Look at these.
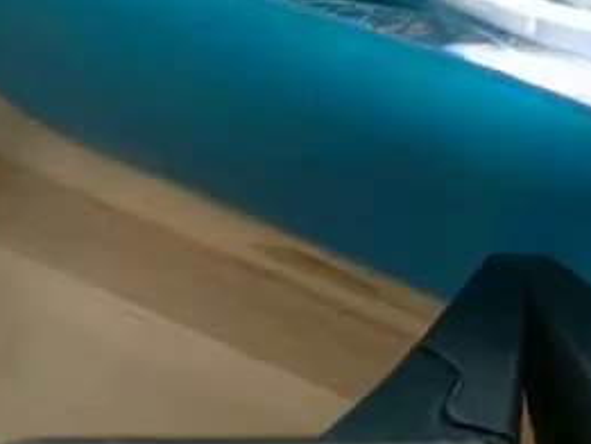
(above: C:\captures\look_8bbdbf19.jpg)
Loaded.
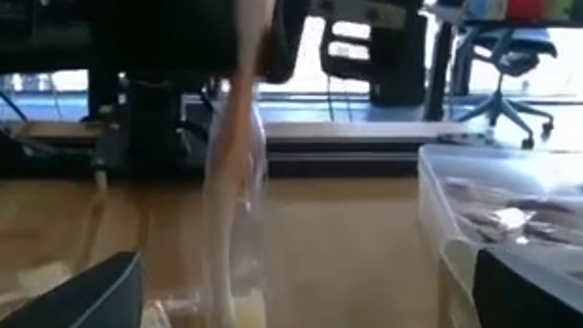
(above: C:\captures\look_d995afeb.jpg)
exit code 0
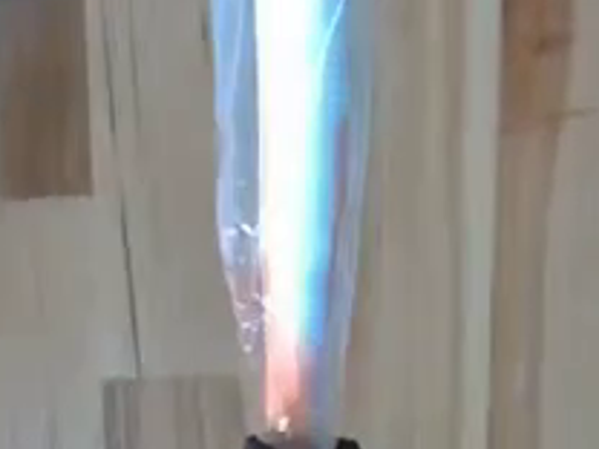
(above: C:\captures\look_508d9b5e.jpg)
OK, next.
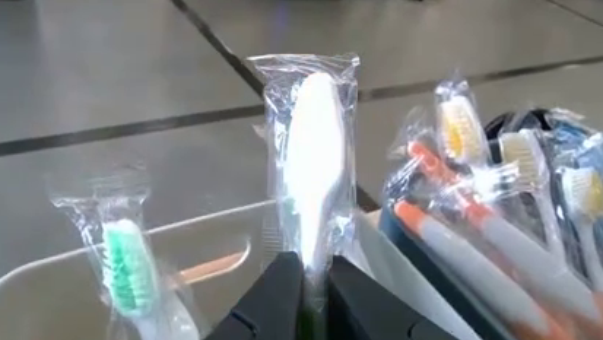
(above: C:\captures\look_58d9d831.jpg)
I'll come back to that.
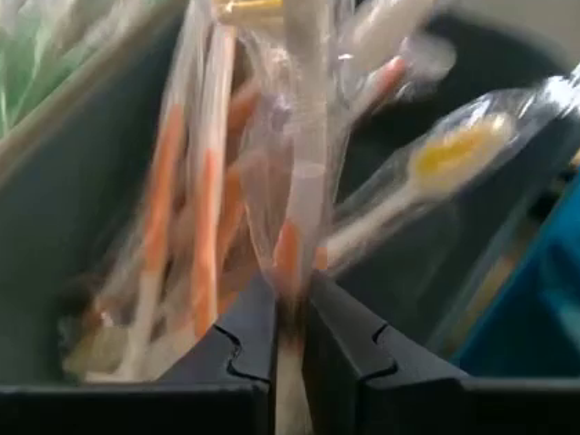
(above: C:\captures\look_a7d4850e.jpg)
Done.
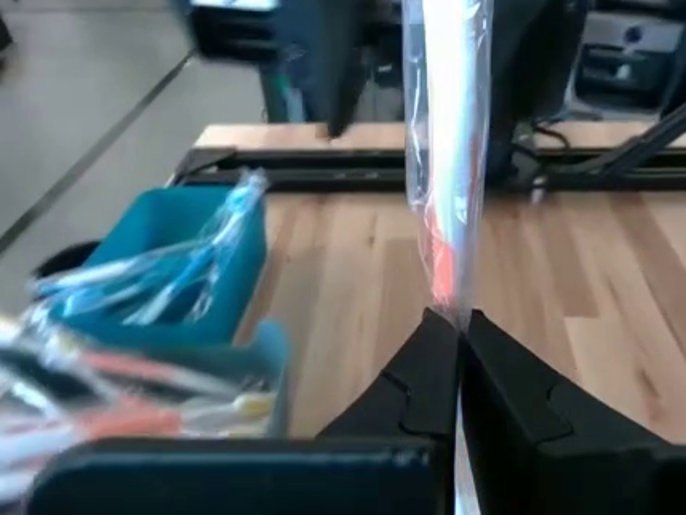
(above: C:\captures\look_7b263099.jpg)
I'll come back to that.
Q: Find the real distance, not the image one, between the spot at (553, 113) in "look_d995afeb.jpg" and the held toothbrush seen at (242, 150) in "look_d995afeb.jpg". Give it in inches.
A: 148.0 inches
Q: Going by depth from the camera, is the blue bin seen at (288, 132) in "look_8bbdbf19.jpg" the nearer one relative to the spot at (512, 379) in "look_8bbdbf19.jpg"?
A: no
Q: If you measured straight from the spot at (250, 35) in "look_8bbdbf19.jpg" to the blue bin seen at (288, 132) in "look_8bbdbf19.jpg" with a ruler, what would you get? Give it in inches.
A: 0.8 inches
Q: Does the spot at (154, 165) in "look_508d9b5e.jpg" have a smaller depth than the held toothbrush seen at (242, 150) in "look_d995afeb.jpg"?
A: no
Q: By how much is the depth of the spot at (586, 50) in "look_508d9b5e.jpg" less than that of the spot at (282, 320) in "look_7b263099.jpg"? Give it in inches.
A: 10.6 inches
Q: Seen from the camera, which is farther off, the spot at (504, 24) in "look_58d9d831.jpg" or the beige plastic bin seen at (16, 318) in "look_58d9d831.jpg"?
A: the spot at (504, 24) in "look_58d9d831.jpg"
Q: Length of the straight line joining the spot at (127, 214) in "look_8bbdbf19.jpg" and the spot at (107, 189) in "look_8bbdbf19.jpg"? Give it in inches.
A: 0.3 inches
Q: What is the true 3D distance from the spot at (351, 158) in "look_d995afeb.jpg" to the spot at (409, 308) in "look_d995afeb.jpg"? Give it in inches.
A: 9.9 inches
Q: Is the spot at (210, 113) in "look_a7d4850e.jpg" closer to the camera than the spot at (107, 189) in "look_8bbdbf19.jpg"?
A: yes
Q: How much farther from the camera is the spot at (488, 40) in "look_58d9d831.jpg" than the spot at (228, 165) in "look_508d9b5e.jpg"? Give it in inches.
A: 125.0 inches
